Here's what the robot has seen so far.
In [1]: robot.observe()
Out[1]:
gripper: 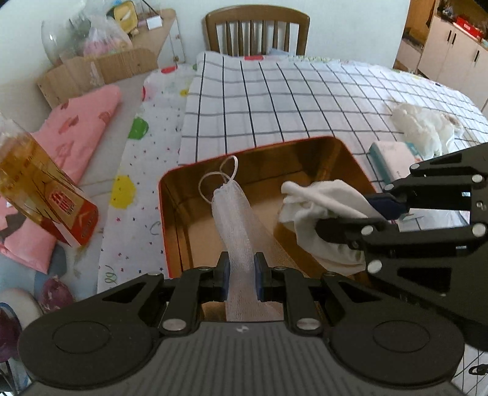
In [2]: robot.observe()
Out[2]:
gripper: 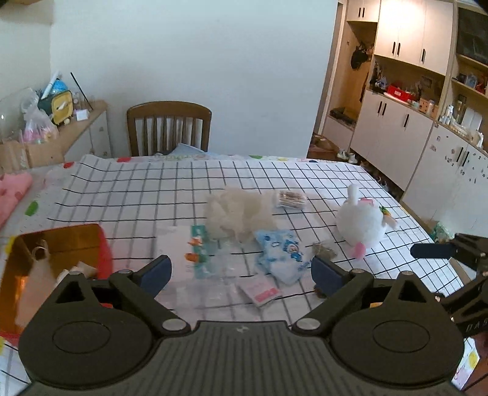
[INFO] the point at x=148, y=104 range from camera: 100.3 centimeters
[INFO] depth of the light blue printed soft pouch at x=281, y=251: 37.6 centimeters
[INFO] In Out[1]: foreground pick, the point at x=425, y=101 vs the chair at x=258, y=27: the point at x=425, y=101
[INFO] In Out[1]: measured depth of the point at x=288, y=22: 73.6 centimeters
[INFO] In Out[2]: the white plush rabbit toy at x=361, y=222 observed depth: 38.0 centimeters
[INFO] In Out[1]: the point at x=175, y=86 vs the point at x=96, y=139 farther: the point at x=175, y=86
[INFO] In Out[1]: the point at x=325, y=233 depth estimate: 14.6 centimeters
